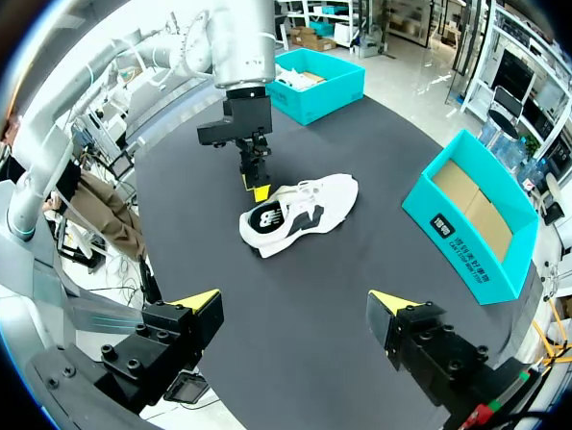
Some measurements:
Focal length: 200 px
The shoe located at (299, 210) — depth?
39.5 cm
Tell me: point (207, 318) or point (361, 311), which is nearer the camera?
point (207, 318)
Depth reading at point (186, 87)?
105.4 cm
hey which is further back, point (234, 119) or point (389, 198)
point (389, 198)
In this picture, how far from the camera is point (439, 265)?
37.0 cm
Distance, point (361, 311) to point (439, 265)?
22.4 cm
